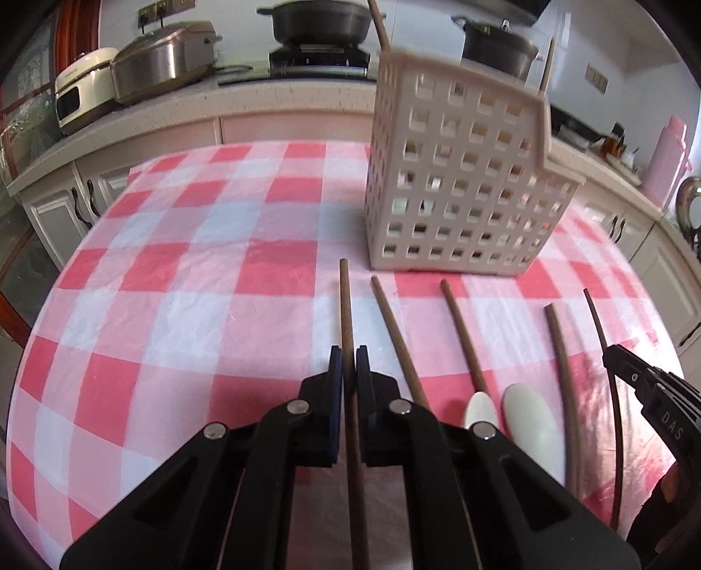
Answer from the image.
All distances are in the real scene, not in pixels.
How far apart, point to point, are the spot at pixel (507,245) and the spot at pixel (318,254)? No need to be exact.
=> 14 centimeters
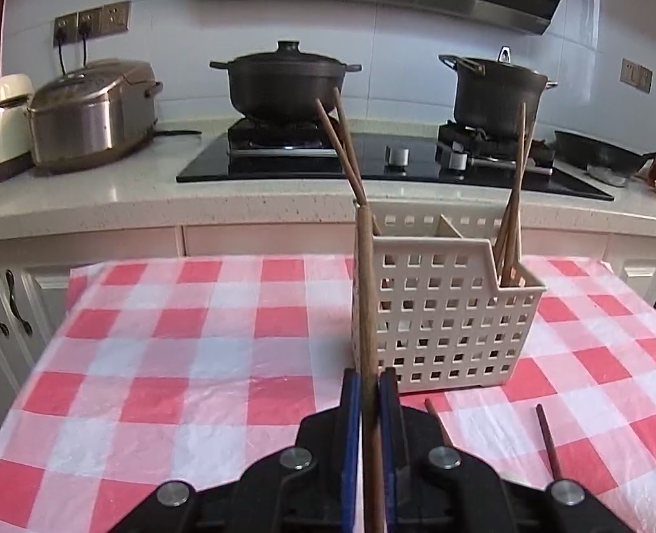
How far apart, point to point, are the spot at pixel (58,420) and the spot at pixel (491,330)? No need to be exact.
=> 38 centimeters
